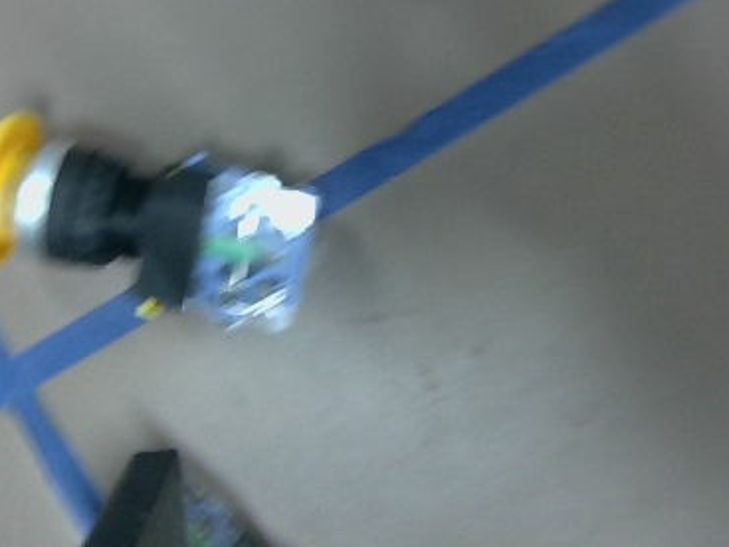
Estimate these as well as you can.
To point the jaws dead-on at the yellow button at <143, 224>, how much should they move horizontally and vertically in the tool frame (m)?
Left: 0.067 metres, up: 0.032 metres

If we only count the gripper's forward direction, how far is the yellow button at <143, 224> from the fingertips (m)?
0.050 metres

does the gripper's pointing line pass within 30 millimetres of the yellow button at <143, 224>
No

